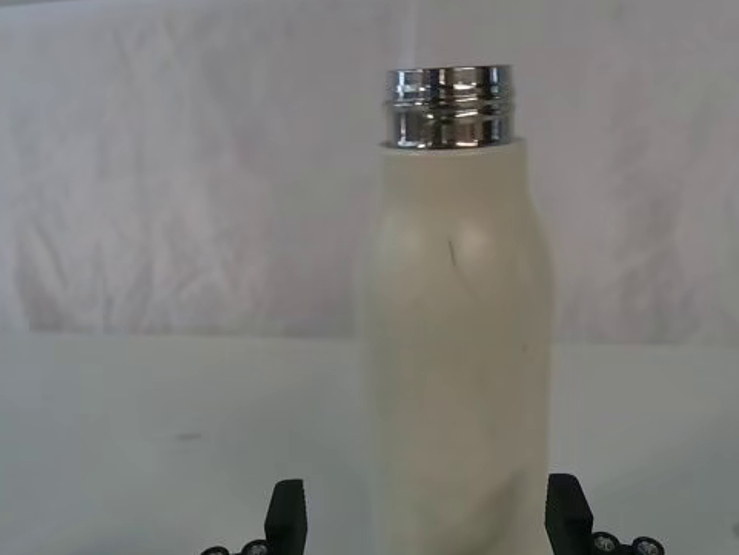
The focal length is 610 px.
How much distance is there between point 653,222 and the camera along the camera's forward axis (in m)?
0.520

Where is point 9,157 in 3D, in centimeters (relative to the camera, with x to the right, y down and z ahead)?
(-37.1, -12.4, 64.7)

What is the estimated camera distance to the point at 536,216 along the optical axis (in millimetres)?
534

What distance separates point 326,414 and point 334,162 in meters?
0.245

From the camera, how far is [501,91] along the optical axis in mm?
162

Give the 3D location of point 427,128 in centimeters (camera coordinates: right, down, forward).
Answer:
(1.5, -3.8, 15.7)

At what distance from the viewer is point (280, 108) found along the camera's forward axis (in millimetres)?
563

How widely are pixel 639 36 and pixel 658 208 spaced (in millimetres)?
143

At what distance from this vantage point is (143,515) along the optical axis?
343 mm

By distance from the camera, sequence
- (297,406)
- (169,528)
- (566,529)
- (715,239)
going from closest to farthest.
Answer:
(566,529) < (169,528) < (297,406) < (715,239)

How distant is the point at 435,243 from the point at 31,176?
62.1 cm

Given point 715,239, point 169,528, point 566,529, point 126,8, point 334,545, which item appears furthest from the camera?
point 126,8

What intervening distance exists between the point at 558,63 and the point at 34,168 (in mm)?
527

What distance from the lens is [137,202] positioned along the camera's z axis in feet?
2.068

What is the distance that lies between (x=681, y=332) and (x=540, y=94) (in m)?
0.255

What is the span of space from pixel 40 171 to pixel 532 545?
2.063 feet

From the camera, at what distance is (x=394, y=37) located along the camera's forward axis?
1.705 ft

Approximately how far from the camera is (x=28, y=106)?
625 millimetres

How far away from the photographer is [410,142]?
0.522 feet

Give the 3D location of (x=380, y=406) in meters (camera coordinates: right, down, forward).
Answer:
(0.003, 0.039, 0.180)

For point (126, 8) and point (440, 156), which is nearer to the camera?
point (440, 156)

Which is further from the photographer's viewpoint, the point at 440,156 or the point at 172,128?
the point at 172,128

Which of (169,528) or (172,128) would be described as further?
(172,128)
